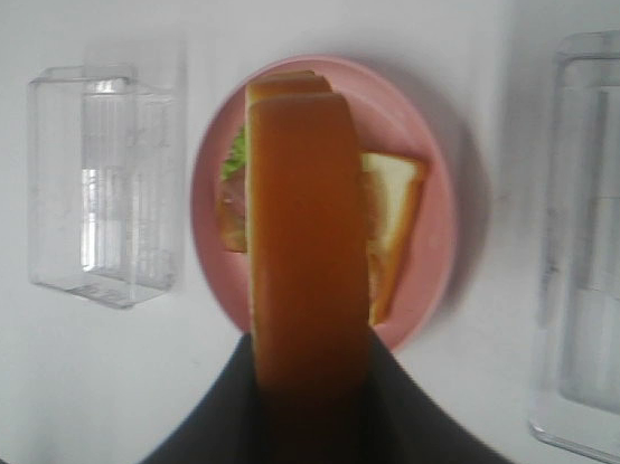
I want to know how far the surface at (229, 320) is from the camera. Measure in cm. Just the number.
40.9
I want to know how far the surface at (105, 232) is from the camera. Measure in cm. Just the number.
52.7
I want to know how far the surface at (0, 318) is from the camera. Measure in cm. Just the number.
63.5
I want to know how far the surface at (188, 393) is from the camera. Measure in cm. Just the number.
48.1
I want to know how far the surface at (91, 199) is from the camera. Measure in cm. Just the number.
53.4
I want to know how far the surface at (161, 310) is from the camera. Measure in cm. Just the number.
49.4
